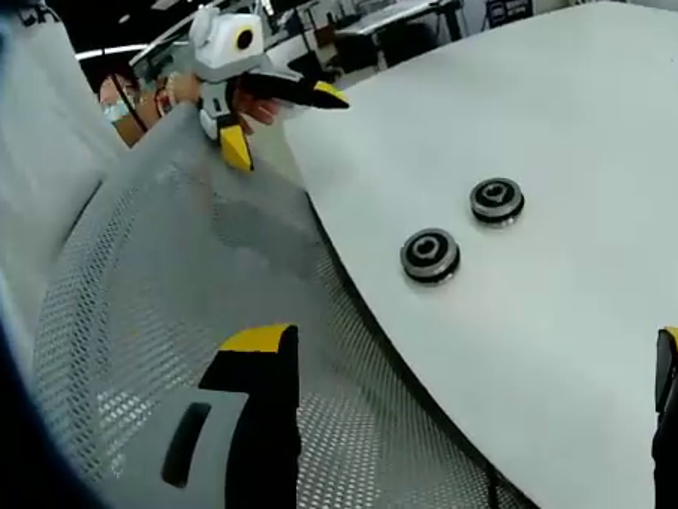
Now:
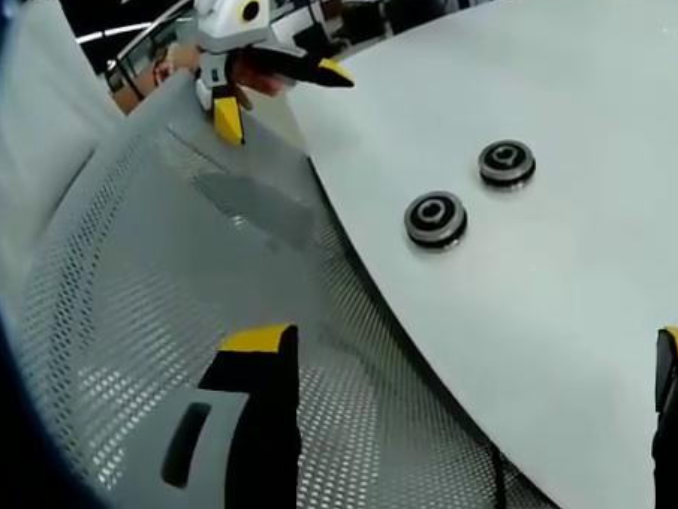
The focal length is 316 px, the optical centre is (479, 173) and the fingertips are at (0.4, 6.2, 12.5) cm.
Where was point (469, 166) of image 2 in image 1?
[460, 204]
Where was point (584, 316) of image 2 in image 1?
[577, 342]
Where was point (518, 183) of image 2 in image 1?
[509, 219]
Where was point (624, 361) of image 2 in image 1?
[618, 384]
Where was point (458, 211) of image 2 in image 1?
[451, 247]
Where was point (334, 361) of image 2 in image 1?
[336, 389]
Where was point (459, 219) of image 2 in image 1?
[452, 255]
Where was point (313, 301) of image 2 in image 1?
[314, 332]
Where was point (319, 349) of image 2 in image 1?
[321, 377]
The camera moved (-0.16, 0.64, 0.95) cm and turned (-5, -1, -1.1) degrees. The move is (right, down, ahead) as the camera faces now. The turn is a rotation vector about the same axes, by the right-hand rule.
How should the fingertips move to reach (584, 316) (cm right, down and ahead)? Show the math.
Match in image 1: (577, 342)
Lens distortion: too large to triangulate
Estimated depth ≈ 15.9 cm
Right of the camera ≈ 5.9 cm
Down from the camera ≈ 8.1 cm
From the fingertips = (right, down, depth) - fingertips = (5.9, 8.1, 15.9) - (0.4, 6.2, 12.5) = (5.5, 1.9, 3.4) cm
Would the fingertips close on that exact spot? no
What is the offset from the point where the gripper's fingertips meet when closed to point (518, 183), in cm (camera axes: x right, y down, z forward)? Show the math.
Match in image 1: (509, 219)
Lens distortion: small
Corrected for the turn = (509, 219) rotated by (5, 1, 1.1) degrees = (514, 192)
Disparity in y = 192 - 183 = 9 px, too small to triangulate
Estimated depth ≈ 23.4 cm
Right of the camera = (x - centre x) * depth / focal length = (518 - 479) * 23.4 / 316 = 2.9 cm
Down from the camera = (y - centre y) * depth / focal length = (183 - 173) * 23.4 / 316 = 0.7 cm
From the fingertips = (right, down, depth) - fingertips = (2.9, 0.7, 23.4) - (0.4, 6.2, 12.5) = (2.5, -5.5, 10.9) cm
Would the fingertips close on that exact spot? no
